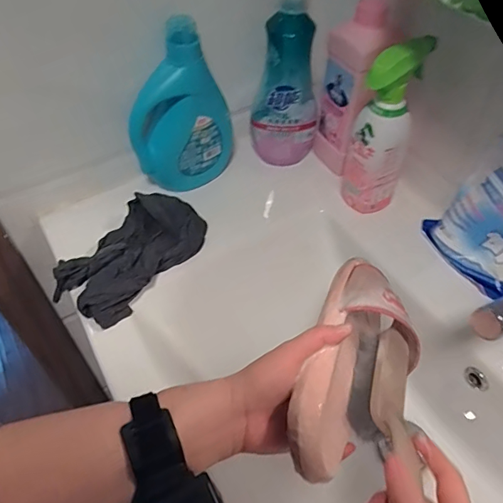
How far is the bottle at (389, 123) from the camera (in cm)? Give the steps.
Edges: (410, 39), (360, 213)
True size ~ 23.9 cm
Apparent size = sqrt((410 - 360)**2 + (213 - 39)**2) = 181 px
Focal length ~ 460 px
Distance from the camera = focal length * true size / apparent size = 460 * 23.9 / 181 = 60.7 cm
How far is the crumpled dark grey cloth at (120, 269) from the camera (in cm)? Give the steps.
Edges: (77, 307), (188, 204)
True size ~ 19.6 cm
Apparent size = sqrt((188 - 77)**2 + (307 - 204)**2) = 151 px
Distance from the camera = focal length * true size / apparent size = 460 * 19.6 / 151 = 59.7 cm
